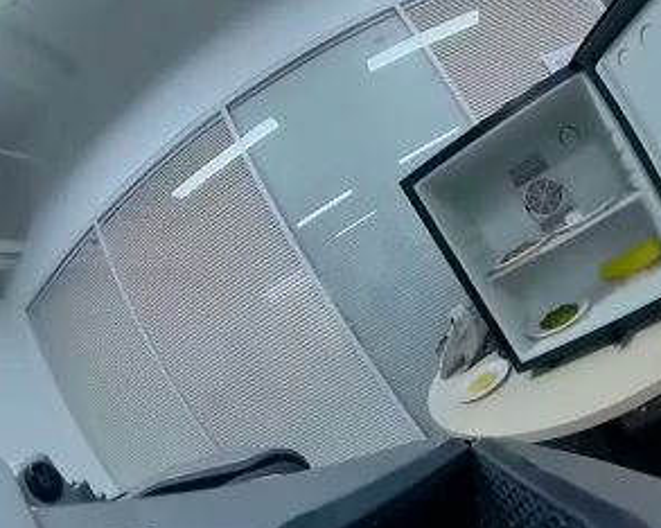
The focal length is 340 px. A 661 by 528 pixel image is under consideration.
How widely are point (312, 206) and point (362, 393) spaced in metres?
0.975

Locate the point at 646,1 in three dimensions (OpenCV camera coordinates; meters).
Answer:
(0.311, -0.311, 0.213)

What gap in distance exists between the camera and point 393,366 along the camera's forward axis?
1644 millimetres

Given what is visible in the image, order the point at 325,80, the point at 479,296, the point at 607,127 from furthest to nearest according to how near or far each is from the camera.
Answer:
the point at 325,80, the point at 479,296, the point at 607,127

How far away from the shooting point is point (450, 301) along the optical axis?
1.557 metres

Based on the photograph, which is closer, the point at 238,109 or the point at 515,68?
the point at 515,68

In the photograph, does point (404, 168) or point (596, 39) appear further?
point (404, 168)

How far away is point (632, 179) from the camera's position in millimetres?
453

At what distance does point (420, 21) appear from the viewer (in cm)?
165.5

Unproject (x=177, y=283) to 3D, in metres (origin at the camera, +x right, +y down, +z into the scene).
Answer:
(-0.882, 0.103, 2.050)

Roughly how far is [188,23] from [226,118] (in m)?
0.808

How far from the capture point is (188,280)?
2.022m

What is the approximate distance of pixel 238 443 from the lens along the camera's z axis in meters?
1.943

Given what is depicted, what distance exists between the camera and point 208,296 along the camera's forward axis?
1.977 metres

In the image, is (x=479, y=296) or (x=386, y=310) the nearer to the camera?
(x=479, y=296)

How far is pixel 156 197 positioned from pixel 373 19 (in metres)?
1.589

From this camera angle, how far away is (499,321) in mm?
591

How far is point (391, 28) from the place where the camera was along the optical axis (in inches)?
66.98

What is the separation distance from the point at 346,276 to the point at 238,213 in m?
0.687

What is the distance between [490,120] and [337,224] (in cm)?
124.7

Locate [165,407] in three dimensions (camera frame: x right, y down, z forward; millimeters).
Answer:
(-1058, 845, 2109)

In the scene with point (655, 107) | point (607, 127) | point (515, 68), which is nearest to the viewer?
point (655, 107)

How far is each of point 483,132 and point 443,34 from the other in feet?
4.983
